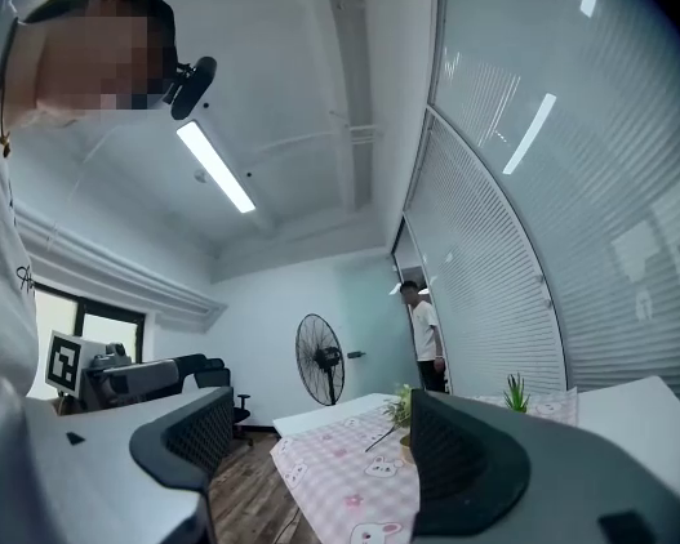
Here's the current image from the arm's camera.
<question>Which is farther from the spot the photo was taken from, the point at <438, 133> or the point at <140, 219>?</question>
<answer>point at <140, 219></answer>
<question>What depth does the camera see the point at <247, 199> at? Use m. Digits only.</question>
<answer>2.02</answer>
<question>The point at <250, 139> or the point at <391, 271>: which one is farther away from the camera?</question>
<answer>point at <391, 271></answer>
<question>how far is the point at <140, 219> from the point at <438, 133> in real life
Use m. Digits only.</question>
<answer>3.24</answer>
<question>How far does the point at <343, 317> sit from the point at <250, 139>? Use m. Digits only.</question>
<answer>2.53</answer>
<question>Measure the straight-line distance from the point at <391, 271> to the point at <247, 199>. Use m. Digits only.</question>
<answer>2.10</answer>
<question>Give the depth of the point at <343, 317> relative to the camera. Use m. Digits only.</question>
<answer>2.58</answer>
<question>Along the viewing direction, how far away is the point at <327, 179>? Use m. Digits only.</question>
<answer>2.85</answer>
